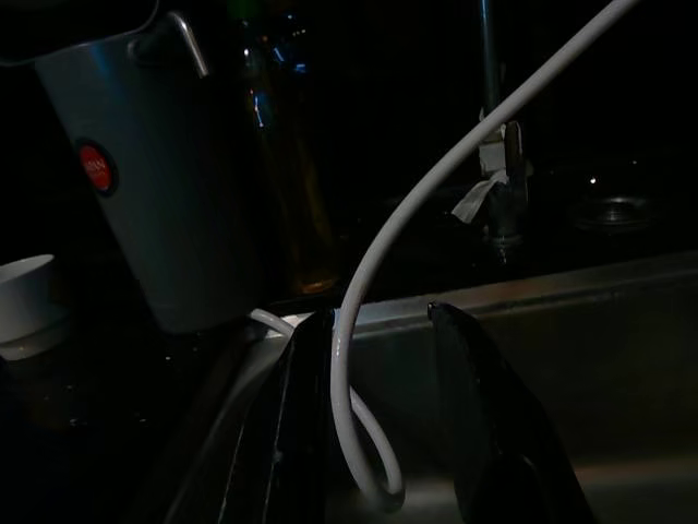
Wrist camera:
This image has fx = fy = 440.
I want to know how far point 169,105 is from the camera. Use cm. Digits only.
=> 34.3
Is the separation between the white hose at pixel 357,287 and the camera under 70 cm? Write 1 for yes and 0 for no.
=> 1
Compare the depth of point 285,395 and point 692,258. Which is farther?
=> point 692,258
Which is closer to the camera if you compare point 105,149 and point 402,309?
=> point 105,149
